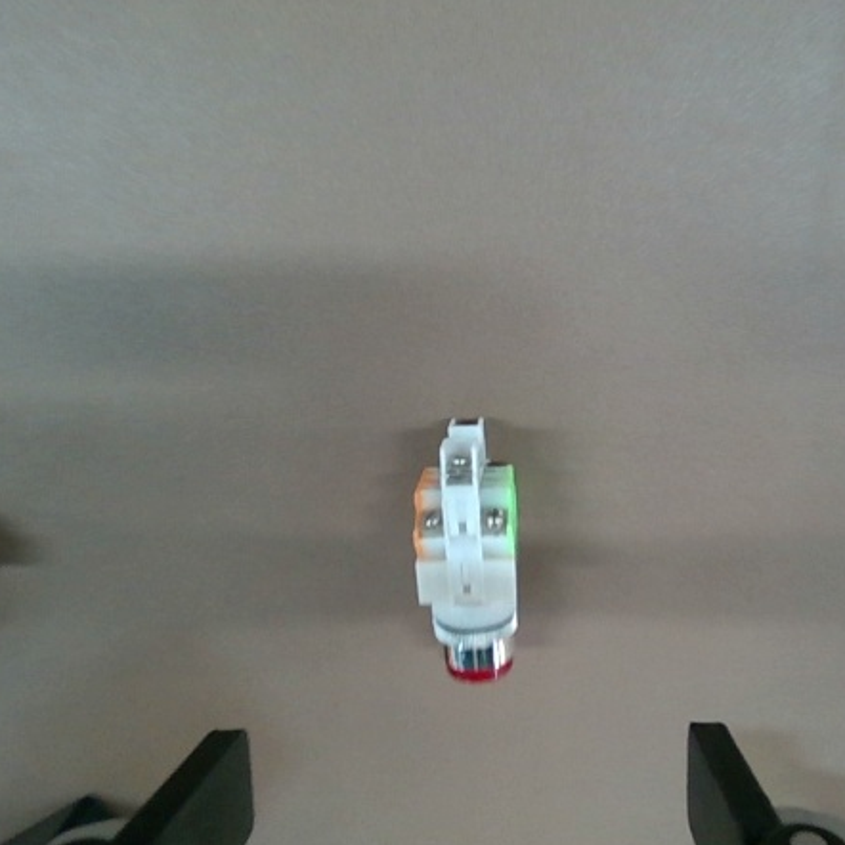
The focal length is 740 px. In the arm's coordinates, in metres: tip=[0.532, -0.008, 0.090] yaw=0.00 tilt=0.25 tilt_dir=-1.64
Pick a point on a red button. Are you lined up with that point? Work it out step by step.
Red button: at (471, 547)
Where the gripper would land: (490, 593)
Error right in the image ≈ -0.005 m
Error up in the image ≈ 0.016 m
Image right, in the arm's axes = (cos(yaw), sin(yaw)) = (cos(0.00), sin(0.00)) = (1.000, 0.000)
Image up, in the arm's axes = (-sin(yaw), cos(yaw)) = (0.000, 1.000)
Move = error right × image right + error up × image up = -0.005 × (1.000, 0.000) + 0.016 × (0.000, 1.000) = (-0.005, 0.016) m
Goal = tip + move = (0.532, -0.008) + (-0.005, 0.016) = (0.527, 0.008) m
Length of the move = √((-0.005)² + 0.016²) = 0.017 m
Lined up (within 0.02 m)? 0.017 < 0.02, so yes
